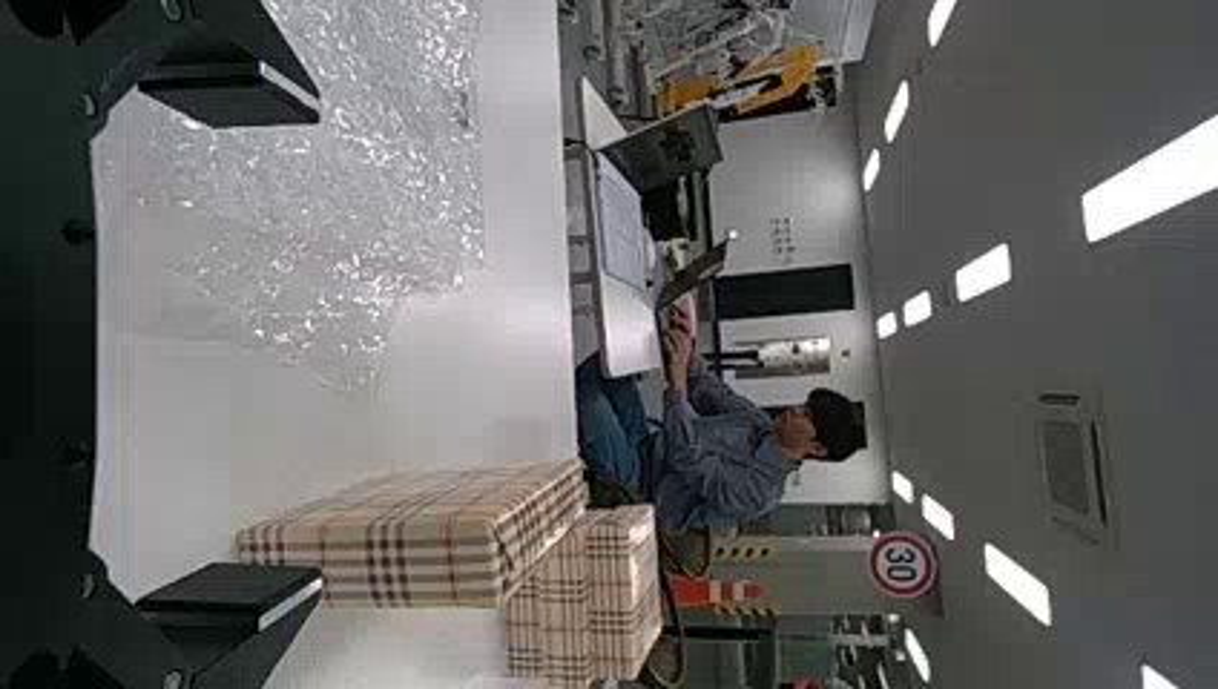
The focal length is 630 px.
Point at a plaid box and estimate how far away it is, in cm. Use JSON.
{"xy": [429, 538], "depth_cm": 21.3}
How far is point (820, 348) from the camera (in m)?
7.414
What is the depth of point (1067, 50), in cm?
333.3
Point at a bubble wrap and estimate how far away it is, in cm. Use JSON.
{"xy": [239, 262], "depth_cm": 24.4}
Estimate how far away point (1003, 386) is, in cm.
438.4
